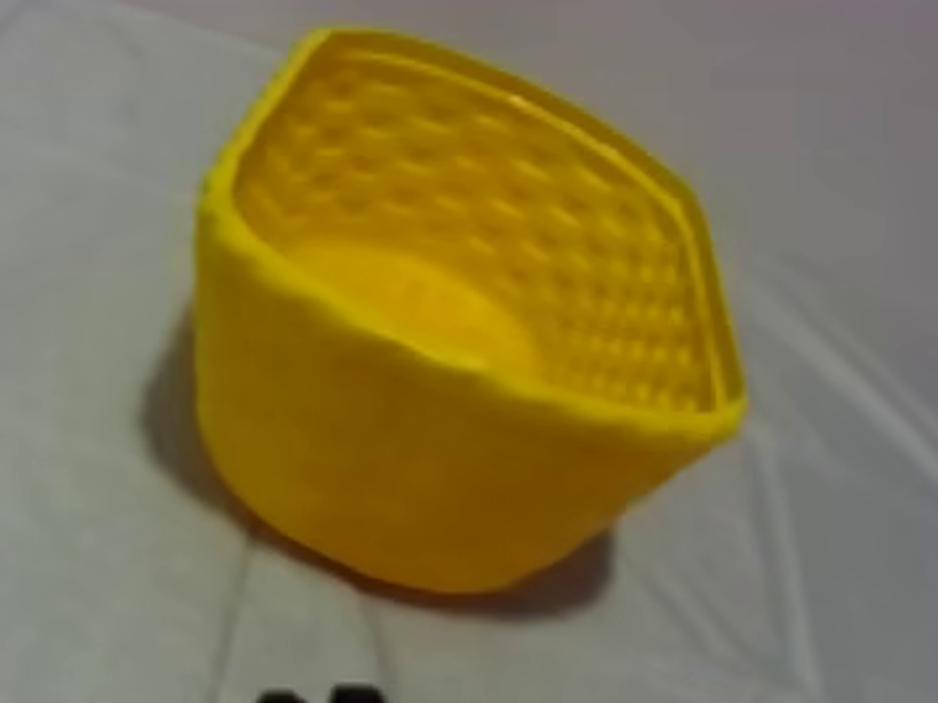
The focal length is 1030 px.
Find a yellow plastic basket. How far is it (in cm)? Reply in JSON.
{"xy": [469, 373], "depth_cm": 26.1}
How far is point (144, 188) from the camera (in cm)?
45.0
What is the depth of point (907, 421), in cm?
56.5
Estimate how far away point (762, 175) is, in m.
0.61
